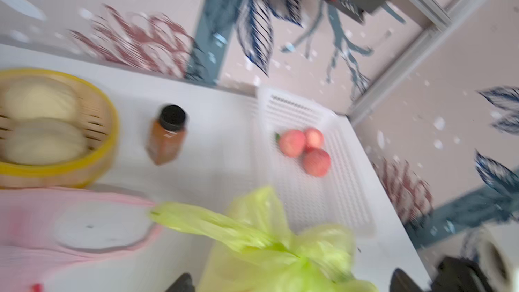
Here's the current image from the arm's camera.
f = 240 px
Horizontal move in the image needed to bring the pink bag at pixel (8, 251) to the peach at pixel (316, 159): right.
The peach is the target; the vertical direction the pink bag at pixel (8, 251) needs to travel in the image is up.
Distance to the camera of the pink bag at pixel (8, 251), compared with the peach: closer.
